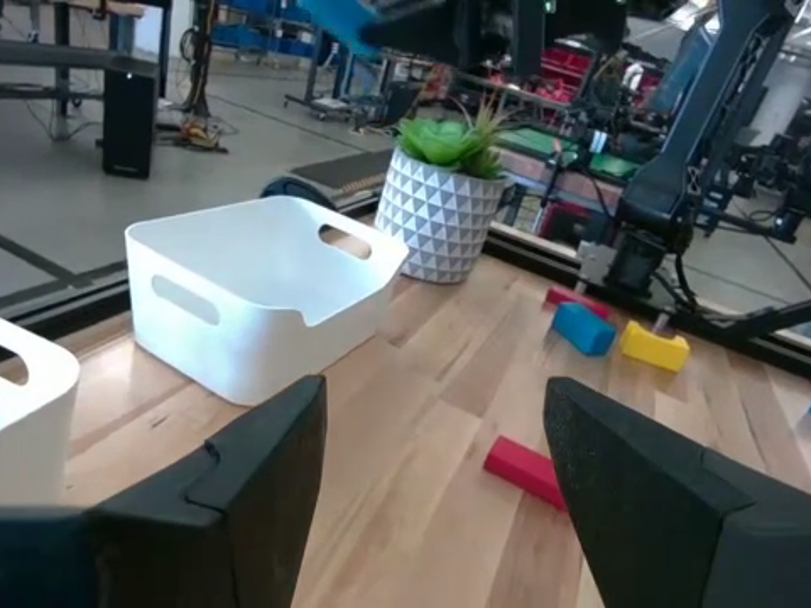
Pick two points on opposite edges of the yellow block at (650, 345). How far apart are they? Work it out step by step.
Physical size ≈ 6.8 cm
Endpoints: (623, 336), (687, 357)
Size in pixels = sqrt((687 - 623)^2 + (357 - 336)^2) = 67 px
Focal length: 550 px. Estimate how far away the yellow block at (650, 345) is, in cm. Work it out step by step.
Depth = focal length * physical size / size in pixels = 550 * 6.8 / 67 = 55.8 cm
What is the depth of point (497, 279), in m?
0.695
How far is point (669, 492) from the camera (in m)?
0.069
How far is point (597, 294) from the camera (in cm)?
72.0
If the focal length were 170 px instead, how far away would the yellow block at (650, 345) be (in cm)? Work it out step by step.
Depth = focal length * physical size / size in pixels = 170 * 6.8 / 67 = 17.3 cm
